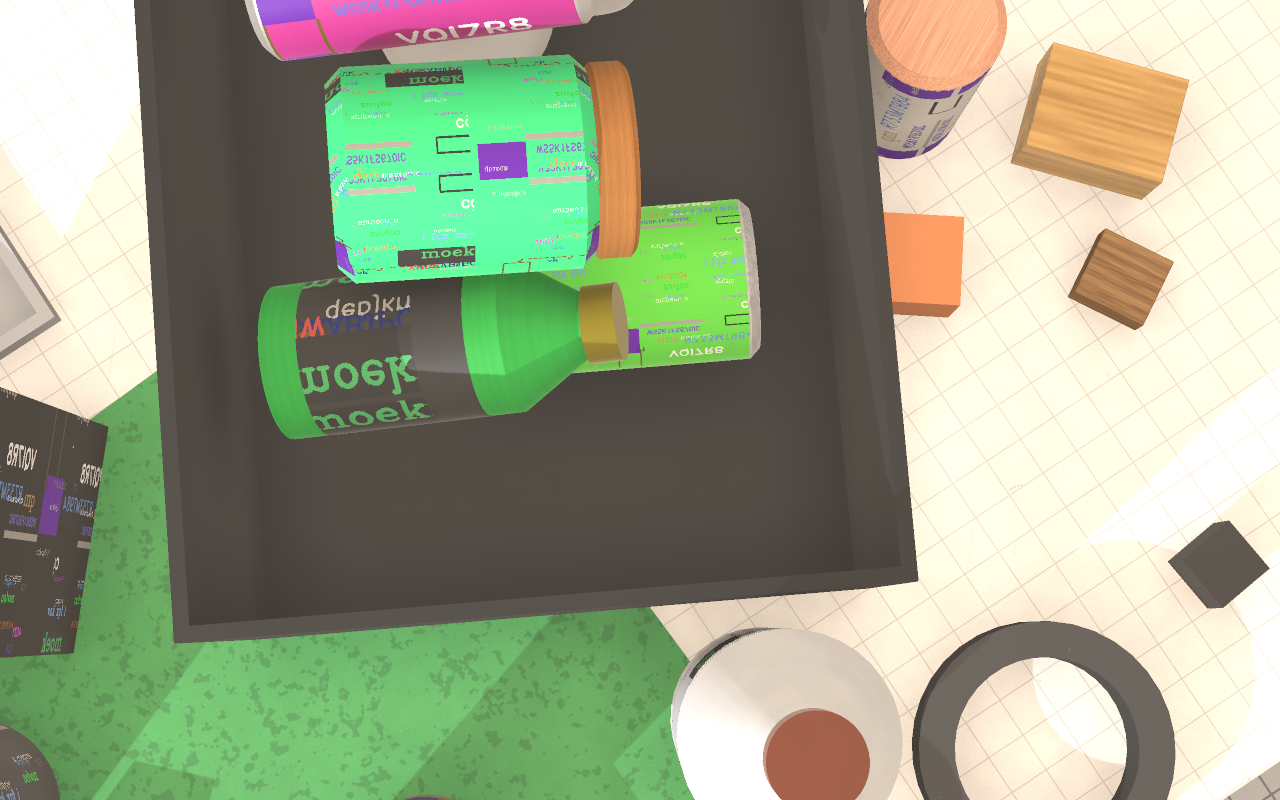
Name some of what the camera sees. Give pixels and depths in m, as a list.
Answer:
- cube [924,263]: 0.929 m

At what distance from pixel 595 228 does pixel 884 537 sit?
6.12 inches

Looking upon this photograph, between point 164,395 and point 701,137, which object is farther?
point 701,137

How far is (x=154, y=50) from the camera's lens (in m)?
0.80

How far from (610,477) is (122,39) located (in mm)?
286

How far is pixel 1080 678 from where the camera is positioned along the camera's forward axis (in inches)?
37.36

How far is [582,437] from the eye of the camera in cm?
95.4

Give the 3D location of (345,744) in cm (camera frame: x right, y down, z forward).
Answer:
(-12.4, 14.5, 94.4)

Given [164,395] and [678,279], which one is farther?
[678,279]

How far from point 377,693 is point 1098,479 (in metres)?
0.32

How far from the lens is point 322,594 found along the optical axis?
3.109ft

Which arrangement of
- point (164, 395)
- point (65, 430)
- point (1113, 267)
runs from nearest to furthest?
point (164, 395) → point (65, 430) → point (1113, 267)

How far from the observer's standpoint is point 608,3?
3.047 ft

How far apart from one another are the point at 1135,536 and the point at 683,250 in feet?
0.77

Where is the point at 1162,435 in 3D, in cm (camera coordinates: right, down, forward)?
(22.3, 1.5, 95.9)

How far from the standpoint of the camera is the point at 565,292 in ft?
2.79

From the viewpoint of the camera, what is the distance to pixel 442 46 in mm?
880

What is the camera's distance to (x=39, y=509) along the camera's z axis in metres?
0.86
